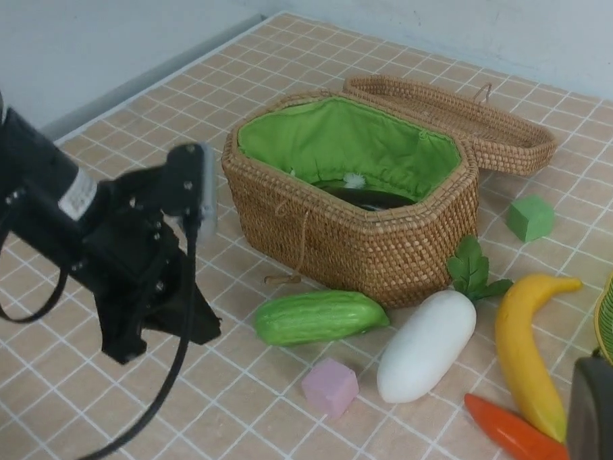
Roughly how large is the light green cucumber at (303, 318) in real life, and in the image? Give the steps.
Actual size ≈ 12.4 cm
Endpoints: (254, 326), (381, 307)
Size in the image = √((381 - 254)² + (326 - 307)²) = 128 px
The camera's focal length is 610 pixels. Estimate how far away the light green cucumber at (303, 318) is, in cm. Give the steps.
Depth = focal length · actual size / size in the image = 610 · 12.4 / 128 = 59.1 cm
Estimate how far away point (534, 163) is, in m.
0.71
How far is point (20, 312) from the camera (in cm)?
68.9
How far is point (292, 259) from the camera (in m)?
0.67
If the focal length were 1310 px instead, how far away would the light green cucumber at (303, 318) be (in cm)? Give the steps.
Depth = focal length · actual size / size in the image = 1310 · 12.4 / 128 = 126.9 cm
